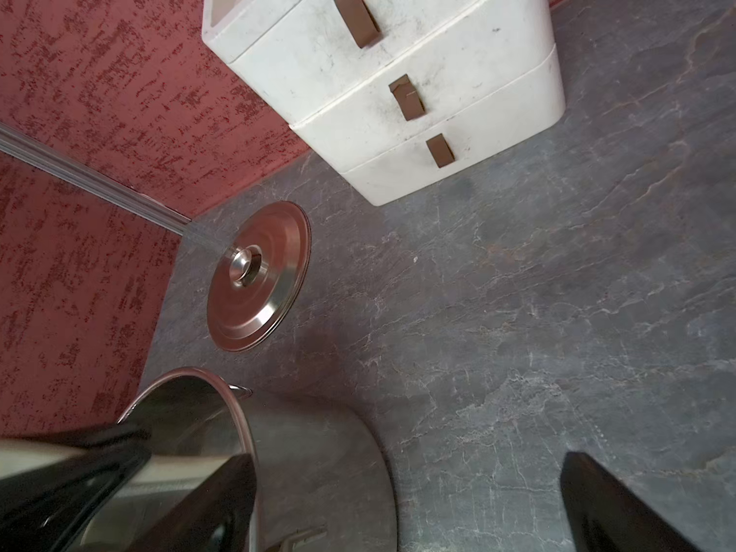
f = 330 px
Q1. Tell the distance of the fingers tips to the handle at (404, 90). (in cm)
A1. About 31.5 cm.

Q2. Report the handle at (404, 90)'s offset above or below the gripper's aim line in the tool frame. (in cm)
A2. Up: 10.4 cm.

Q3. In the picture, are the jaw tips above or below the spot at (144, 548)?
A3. Above.

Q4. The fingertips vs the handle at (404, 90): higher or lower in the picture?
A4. Lower.

